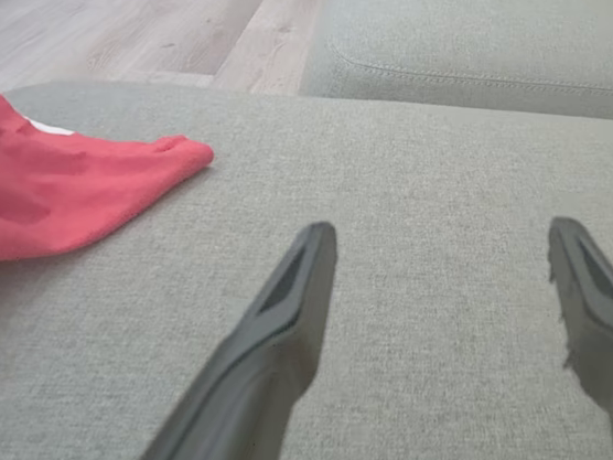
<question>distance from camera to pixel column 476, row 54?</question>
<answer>Around 553 millimetres.</answer>
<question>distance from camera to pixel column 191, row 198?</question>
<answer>Around 305 millimetres.</answer>
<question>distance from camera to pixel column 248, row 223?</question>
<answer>Around 286 millimetres.</answer>
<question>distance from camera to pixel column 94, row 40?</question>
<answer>Around 1431 millimetres.</answer>
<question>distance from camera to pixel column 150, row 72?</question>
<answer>Around 1296 millimetres.</answer>
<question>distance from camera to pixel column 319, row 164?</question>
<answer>Around 329 millimetres.</answer>
